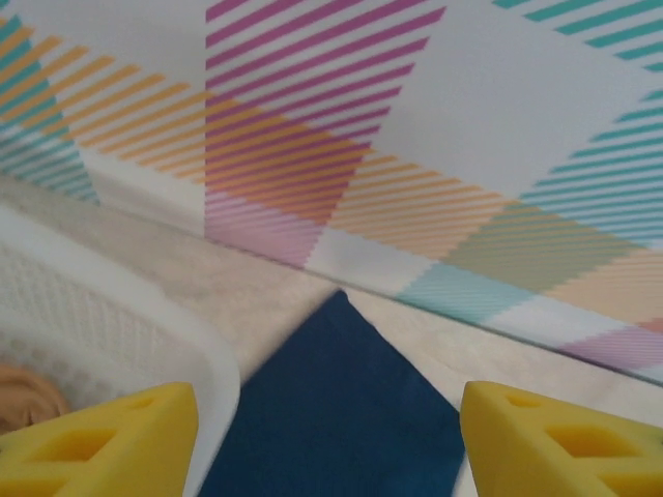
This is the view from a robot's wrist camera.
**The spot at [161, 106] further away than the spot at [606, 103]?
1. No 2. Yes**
2

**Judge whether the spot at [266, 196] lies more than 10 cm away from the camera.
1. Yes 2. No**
1

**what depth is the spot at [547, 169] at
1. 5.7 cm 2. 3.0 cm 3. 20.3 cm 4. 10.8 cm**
3

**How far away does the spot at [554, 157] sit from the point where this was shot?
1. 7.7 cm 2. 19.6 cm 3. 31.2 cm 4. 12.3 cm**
2

